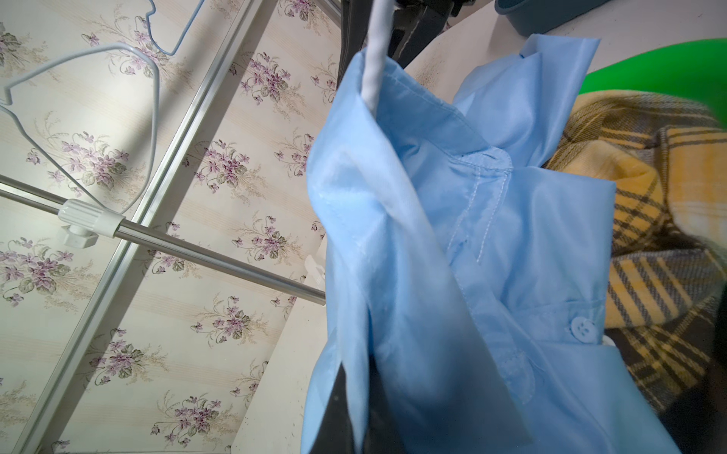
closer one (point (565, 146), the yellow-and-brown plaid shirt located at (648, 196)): the yellow-and-brown plaid shirt located at (648, 196)
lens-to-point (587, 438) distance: 11.7 cm
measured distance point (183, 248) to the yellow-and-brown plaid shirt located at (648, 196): 44.4 cm
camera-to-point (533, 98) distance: 18.0 cm
